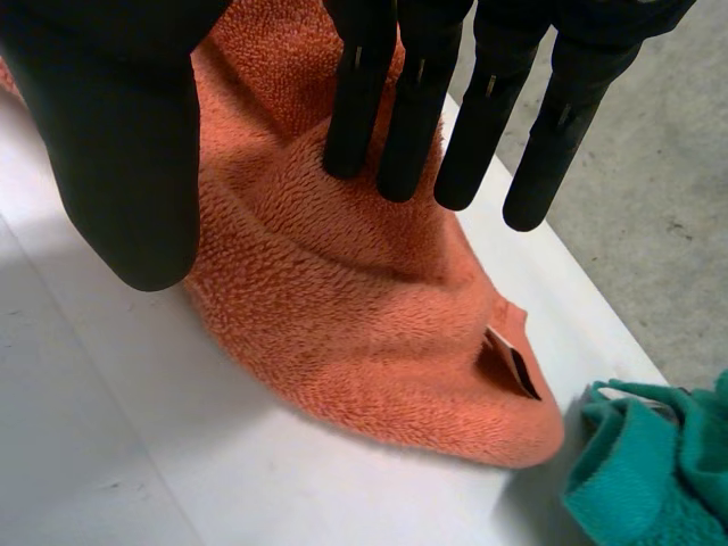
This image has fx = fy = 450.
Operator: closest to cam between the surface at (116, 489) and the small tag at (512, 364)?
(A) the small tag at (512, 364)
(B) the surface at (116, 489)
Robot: (B)
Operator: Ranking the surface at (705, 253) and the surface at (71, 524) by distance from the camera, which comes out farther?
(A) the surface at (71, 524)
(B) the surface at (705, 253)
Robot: (B)
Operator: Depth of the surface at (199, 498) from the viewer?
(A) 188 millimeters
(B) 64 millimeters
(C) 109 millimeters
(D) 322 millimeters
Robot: (C)
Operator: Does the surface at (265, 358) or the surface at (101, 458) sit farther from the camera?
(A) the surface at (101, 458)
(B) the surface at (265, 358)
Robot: (B)
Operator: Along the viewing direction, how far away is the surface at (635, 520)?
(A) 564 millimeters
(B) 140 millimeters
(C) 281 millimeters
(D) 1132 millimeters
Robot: (B)
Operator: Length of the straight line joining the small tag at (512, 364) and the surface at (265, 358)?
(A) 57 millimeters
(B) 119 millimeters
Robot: (B)
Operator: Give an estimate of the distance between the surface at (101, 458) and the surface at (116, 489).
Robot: 8 millimeters
